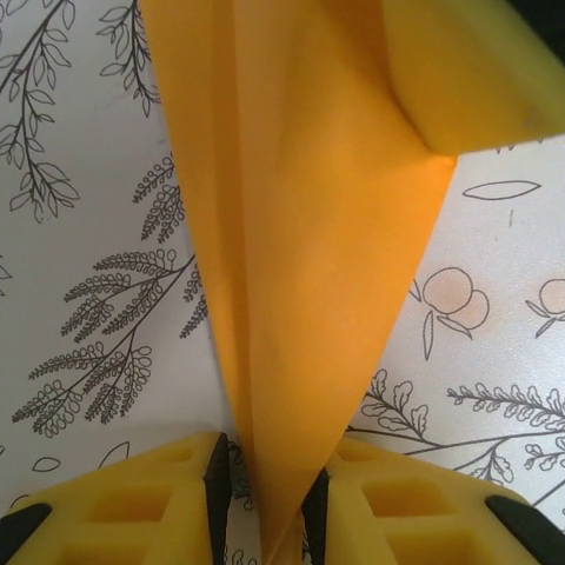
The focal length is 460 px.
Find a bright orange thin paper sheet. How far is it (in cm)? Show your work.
Position in the image: (313, 188)
Edge pixels: (205, 284), (430, 234)
Apparent span = √((430 − 205)² + (284 − 234)²) = 230 px
Physical span ≈ 4.4 cm
Depth = focal length × physical span / apparent span = 460 × 4.4 / 230 = 8.8 cm
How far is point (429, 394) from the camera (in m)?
0.090
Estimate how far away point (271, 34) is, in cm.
8.6
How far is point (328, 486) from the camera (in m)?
0.075
